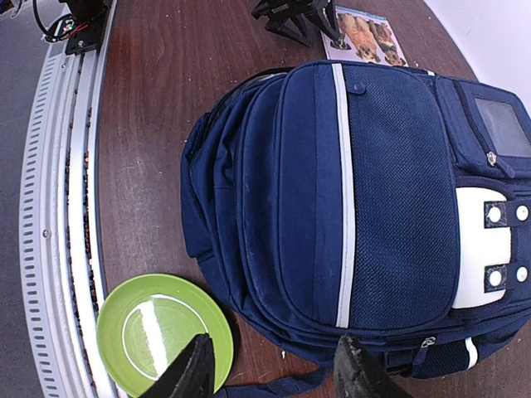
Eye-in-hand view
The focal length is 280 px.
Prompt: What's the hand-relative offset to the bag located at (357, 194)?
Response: The bag is 6.5cm right, 0.5cm up and 13.1cm forward.

